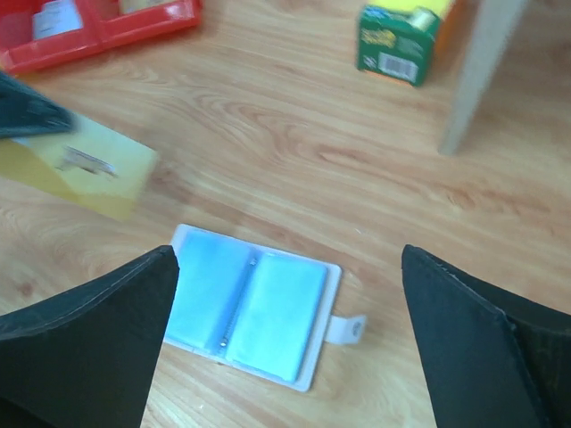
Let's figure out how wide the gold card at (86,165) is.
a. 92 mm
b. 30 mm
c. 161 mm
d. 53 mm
d.
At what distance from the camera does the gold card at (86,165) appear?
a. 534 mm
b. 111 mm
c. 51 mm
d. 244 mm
d.
